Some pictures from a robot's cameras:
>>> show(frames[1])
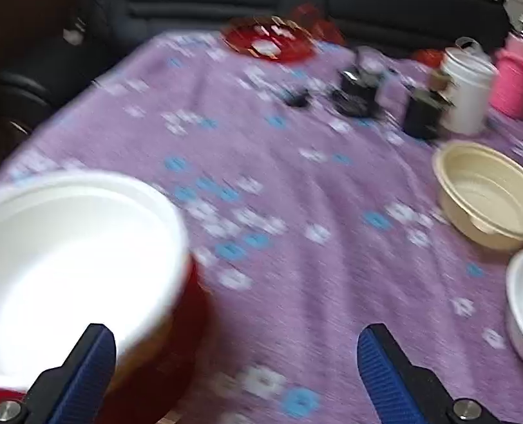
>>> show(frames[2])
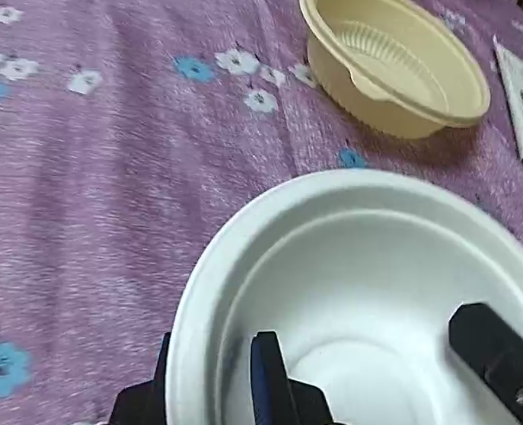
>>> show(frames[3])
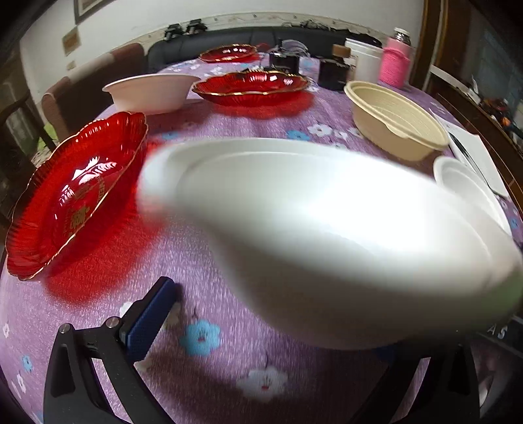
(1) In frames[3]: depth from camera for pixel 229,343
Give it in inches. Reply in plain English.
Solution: The depth at pixel 229,343 is 3.7 inches.
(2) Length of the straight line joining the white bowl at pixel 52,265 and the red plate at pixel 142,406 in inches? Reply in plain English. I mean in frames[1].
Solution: The white bowl at pixel 52,265 and the red plate at pixel 142,406 are 4.1 inches apart.
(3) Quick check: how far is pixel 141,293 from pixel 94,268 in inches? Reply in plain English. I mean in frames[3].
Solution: The actual distance between pixel 141,293 and pixel 94,268 is close to 2.1 inches.
